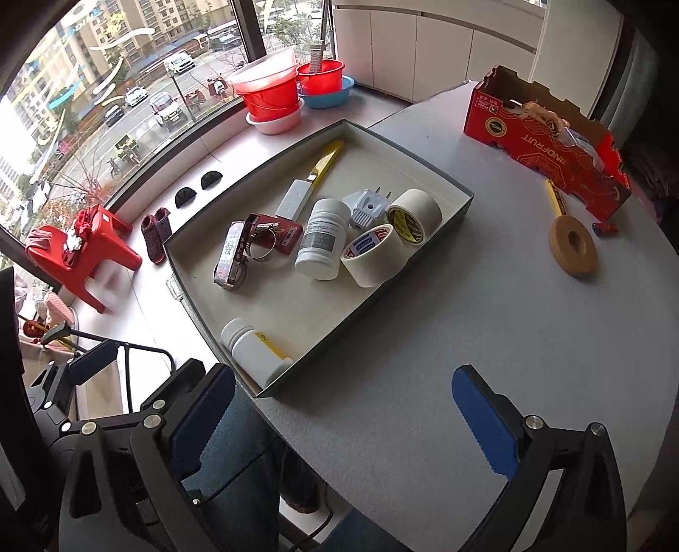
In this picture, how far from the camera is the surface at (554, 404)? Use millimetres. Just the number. 183
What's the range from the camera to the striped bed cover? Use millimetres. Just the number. no striped bed cover in view
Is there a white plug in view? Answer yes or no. yes
